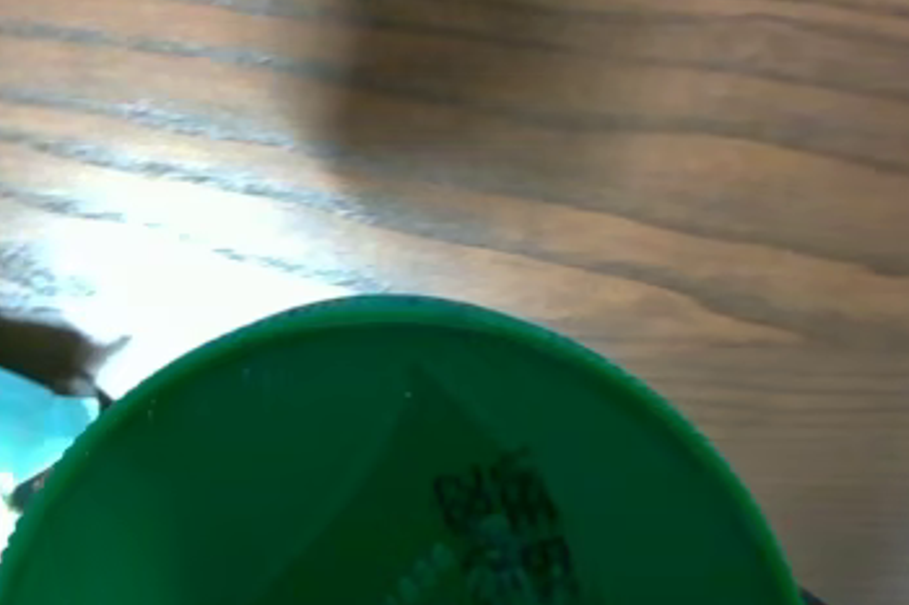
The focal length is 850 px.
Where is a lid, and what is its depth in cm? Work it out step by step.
Location: (390, 562)
Edges: (11, 540), (772, 540)
Apparent span = 772 - 11 = 761 px
Actual span ≈ 6.2 cm
Depth = focal length * actual span / apparent span = 850 * 6.2 / 761 = 6.9 cm
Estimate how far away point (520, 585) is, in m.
0.070
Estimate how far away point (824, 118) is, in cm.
20.1
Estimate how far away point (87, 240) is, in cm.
20.7
